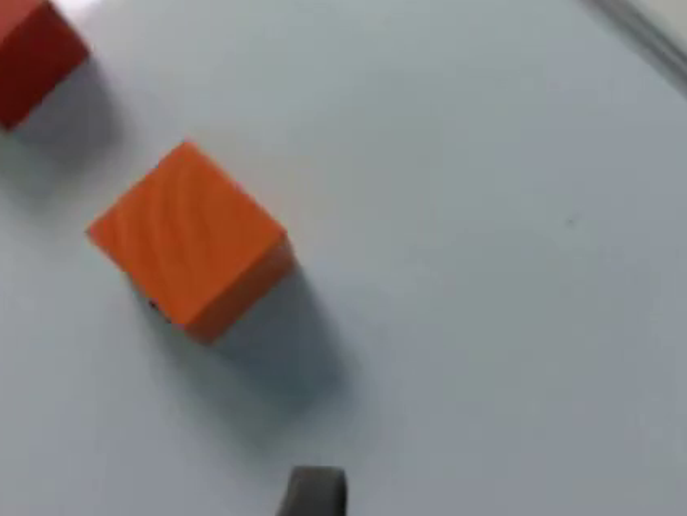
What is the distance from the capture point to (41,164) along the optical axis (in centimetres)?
39.0

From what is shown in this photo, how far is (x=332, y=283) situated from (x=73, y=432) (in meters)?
0.11

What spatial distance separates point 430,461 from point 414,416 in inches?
0.68

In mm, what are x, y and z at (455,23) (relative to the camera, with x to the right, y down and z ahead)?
(45, -95, 404)

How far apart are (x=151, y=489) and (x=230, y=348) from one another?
5.9 cm

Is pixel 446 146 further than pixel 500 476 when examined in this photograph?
Yes

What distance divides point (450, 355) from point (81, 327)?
0.14m

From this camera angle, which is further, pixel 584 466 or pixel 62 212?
pixel 62 212

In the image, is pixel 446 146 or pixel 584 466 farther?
pixel 446 146

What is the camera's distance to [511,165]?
0.39 metres

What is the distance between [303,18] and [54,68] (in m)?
0.10

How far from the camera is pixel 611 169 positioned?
38.8cm

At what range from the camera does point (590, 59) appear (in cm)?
40.0

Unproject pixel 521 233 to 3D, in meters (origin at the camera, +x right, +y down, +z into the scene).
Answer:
(0.068, -0.009, 0.382)

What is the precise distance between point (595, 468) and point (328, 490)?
27.5cm

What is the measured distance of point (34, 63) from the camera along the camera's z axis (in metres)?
0.37

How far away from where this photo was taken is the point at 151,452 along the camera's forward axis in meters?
0.36

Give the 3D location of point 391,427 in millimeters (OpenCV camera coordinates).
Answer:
(18, 63, 363)

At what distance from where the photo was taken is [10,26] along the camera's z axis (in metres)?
0.35

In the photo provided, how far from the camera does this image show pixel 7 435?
0.36 metres

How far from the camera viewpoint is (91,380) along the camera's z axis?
0.37 m
